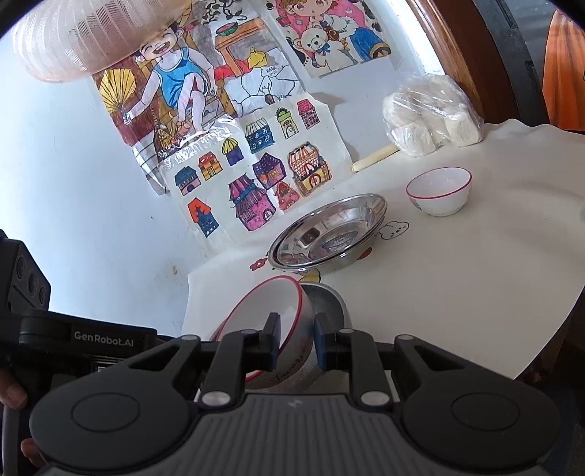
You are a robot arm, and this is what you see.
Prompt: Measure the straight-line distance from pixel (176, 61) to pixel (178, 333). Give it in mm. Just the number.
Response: 610

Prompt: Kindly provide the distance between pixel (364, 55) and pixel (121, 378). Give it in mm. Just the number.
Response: 709

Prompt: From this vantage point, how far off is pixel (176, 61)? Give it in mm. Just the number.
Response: 403

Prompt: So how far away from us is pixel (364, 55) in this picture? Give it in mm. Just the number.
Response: 503

